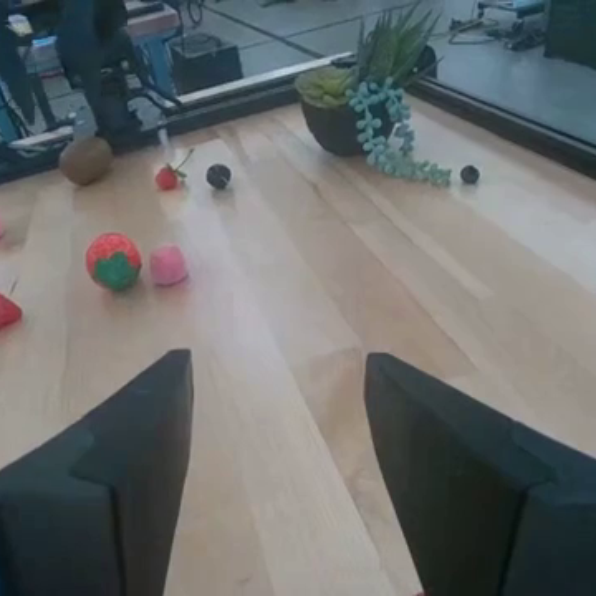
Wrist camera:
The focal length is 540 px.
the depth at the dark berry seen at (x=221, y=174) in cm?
53.0 centimeters.

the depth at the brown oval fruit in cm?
61.0 centimeters.

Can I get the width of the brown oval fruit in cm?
5.9 centimeters.

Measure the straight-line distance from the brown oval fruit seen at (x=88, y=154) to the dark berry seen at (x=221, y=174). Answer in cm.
17.6 centimeters.

